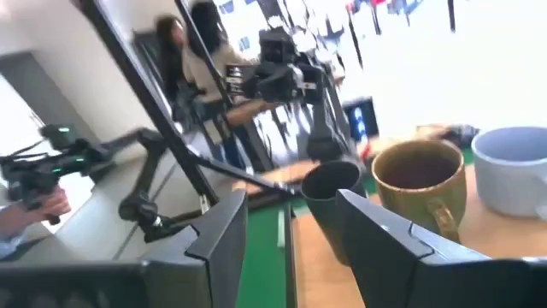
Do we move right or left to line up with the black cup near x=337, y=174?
Right.
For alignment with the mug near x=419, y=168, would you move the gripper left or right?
Right.
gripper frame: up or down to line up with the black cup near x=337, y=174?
Down.
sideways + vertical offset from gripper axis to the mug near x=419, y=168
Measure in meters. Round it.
0.18 m to the right and 0.09 m down.
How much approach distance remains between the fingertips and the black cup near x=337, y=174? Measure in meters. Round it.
0.25 m.
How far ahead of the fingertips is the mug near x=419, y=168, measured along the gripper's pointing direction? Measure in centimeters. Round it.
24 cm.
